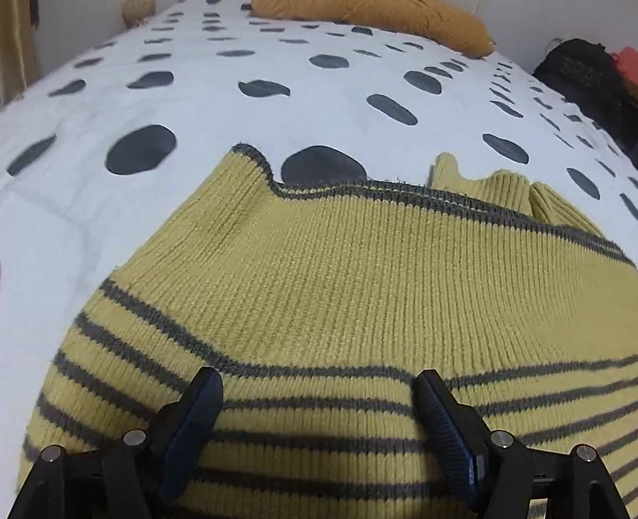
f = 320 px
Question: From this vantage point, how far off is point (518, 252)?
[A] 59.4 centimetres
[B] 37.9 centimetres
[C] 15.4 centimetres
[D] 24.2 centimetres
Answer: [C] 15.4 centimetres

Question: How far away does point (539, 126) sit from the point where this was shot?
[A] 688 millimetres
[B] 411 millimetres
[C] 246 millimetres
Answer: [B] 411 millimetres

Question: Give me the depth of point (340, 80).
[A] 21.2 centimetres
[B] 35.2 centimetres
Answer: [B] 35.2 centimetres

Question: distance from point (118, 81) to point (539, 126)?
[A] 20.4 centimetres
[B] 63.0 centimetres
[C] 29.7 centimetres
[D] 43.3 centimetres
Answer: [B] 63.0 centimetres

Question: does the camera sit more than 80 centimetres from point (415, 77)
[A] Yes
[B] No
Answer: [B] No

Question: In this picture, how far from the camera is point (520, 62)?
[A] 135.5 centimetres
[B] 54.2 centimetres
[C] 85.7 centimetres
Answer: [A] 135.5 centimetres

